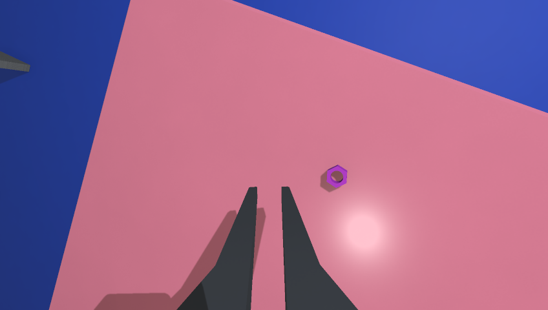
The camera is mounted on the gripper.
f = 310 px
With a tolerance of 28 mm, is the gripper pointed at the spot at 265,55? True or false? -> False.
How far am I from the nut, measured at the fingertips? -> Approximately 35 mm.
Need to align with the spot at 176,26: what's my horizontal and vertical correction? -> Left 51 mm, then up 60 mm.
How far must the fingertips go to be at the spot at 225,117? -> Approximately 53 mm.
How far does the arm still need to advance before the fingertips are even with the spot at 265,55? -> Approximately 51 mm.
